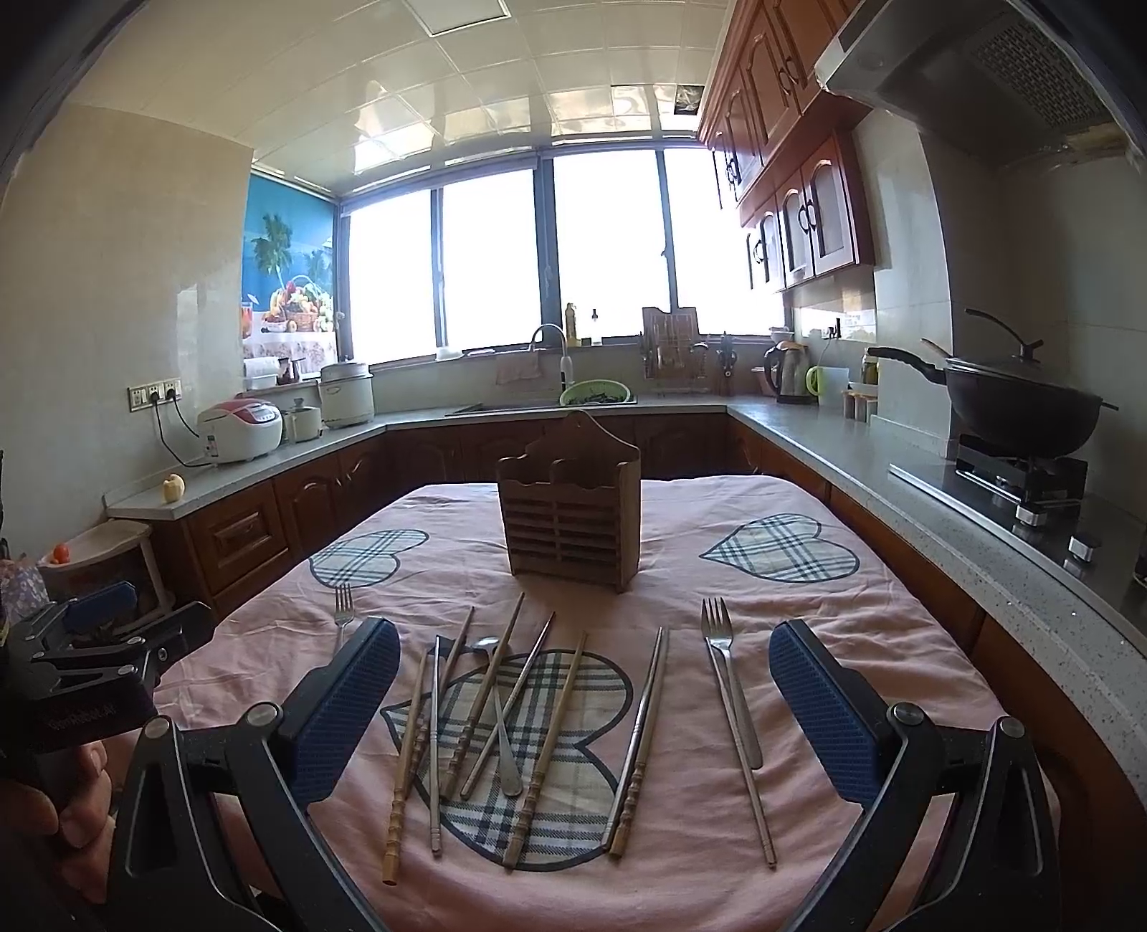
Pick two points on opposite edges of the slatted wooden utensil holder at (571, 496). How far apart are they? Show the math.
True span ≈ 18.7 cm
Opposite edges: (568, 415), (568, 577)
Apparent span = 577 − 415 = 162 px
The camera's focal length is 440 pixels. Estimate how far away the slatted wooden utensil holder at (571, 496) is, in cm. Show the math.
Distance from the camera = focal length × true span / apparent span = 440 × 18.7 / 162 = 50.8 cm
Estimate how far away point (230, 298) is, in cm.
133.3
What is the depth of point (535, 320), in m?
2.328
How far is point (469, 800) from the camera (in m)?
0.222
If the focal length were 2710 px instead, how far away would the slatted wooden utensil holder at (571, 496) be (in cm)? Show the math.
Distance from the camera = focal length × true span / apparent span = 2710 × 18.7 / 162 = 312.8 cm
